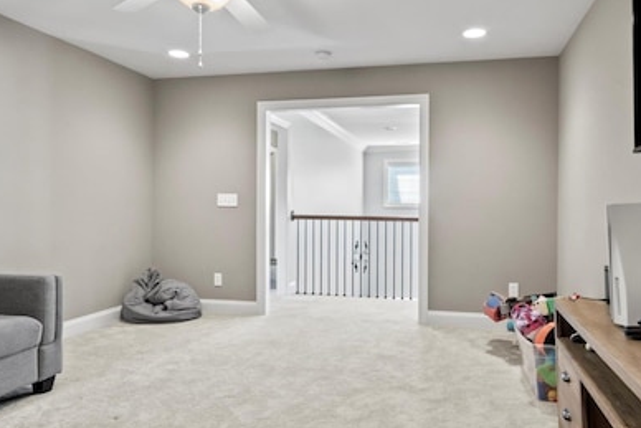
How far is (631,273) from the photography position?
151 centimetres

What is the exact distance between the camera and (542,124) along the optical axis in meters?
4.26

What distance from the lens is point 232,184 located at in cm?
512

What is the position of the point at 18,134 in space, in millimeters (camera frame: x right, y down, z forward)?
(-2170, -575, 3777)

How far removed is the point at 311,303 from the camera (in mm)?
5628

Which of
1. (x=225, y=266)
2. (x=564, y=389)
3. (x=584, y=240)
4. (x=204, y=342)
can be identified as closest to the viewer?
(x=564, y=389)

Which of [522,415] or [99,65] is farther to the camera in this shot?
[99,65]

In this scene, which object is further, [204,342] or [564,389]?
[204,342]

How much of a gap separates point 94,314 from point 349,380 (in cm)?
255

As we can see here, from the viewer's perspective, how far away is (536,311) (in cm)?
312

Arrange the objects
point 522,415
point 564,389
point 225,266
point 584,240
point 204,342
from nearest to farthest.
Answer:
point 564,389 < point 522,415 < point 584,240 < point 204,342 < point 225,266

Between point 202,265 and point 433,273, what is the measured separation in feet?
7.55

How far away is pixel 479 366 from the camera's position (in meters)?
3.30

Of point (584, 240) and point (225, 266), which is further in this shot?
point (225, 266)

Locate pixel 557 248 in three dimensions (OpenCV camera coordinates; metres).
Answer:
(2.03, 0.30, 4.24)

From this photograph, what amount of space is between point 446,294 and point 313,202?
14.4 feet

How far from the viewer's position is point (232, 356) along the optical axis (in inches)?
142

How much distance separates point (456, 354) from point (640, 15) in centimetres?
243

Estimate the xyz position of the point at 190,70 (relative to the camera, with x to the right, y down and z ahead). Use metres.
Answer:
(-1.25, -1.40, 4.97)

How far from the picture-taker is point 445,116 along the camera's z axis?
4498 mm

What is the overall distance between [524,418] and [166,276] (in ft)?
12.6

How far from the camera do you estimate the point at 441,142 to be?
451 cm

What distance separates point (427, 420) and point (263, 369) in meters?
1.22
